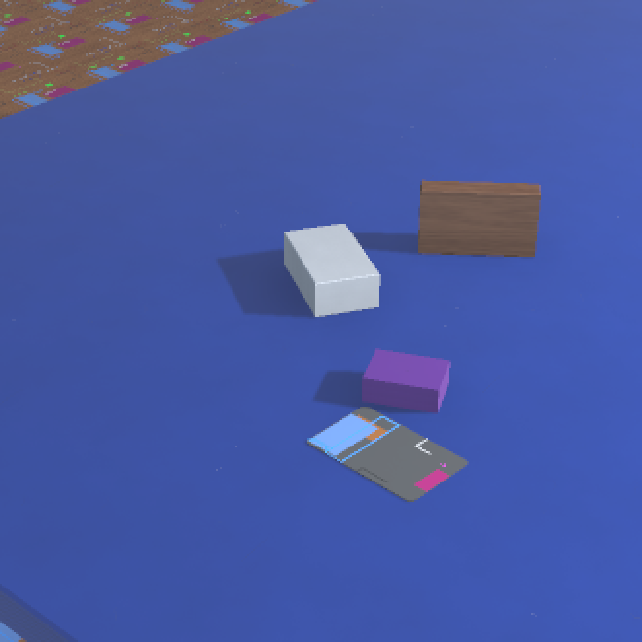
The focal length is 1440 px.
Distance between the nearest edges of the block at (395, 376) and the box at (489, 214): 164 millimeters
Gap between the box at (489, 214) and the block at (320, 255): 53 millimeters
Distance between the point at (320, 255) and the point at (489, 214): 134 millimeters
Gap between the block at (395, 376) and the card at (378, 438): 6 millimeters
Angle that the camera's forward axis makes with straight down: 58 degrees
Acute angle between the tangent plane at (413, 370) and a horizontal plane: 0 degrees
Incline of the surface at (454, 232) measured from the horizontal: 90 degrees
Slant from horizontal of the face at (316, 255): 0 degrees
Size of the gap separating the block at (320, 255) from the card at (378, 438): 113 millimeters
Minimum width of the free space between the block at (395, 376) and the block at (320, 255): 76 millimeters
